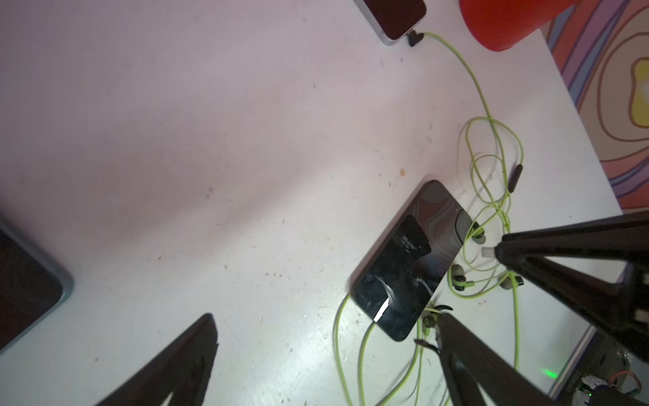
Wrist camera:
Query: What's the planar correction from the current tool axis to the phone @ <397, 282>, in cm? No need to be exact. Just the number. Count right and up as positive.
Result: 7, -8
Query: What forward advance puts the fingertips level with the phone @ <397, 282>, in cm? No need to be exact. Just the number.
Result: 10
